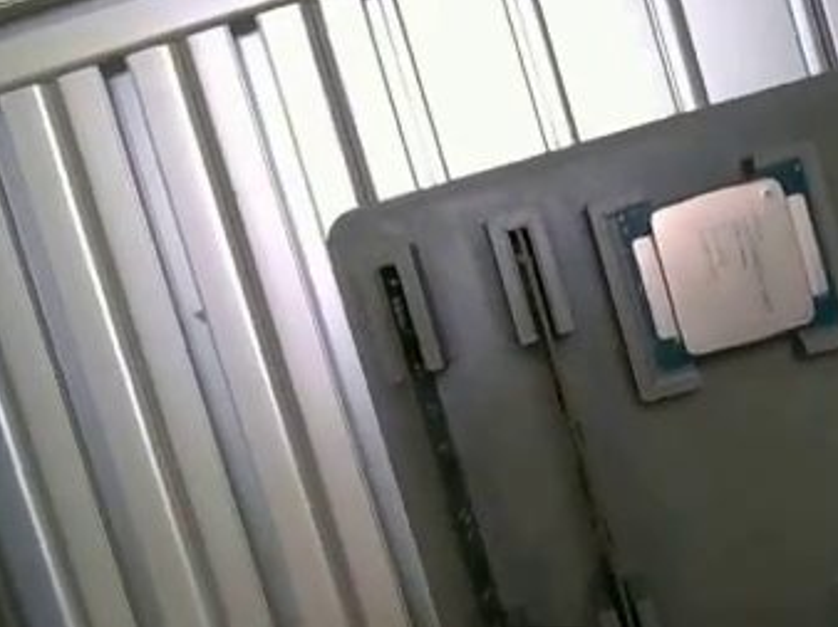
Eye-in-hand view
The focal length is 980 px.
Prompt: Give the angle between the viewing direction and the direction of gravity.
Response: 3°

